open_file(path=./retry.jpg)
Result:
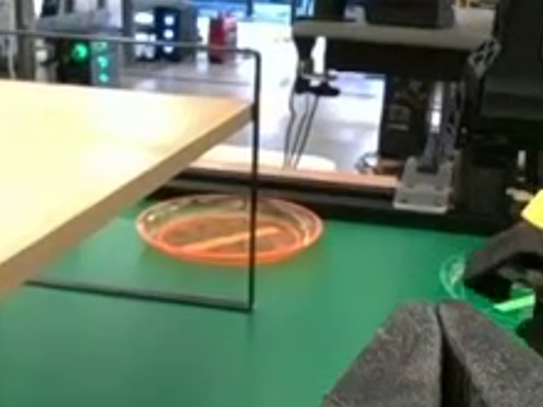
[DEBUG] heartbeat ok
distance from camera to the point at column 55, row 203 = 0.32 meters
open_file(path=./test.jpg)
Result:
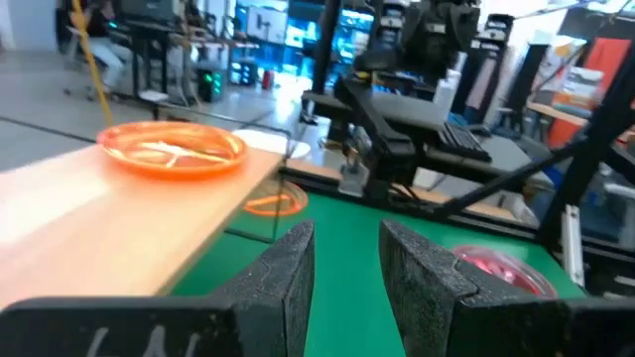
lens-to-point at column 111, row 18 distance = 3.34 meters
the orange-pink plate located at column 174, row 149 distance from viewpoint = 0.37 meters
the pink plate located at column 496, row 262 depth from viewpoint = 0.55 meters
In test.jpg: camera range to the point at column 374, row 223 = 0.62 meters
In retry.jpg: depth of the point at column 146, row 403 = 0.45 meters
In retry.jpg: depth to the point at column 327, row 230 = 0.73 meters
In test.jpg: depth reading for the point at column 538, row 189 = 0.87 meters
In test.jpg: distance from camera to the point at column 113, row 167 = 0.32 meters
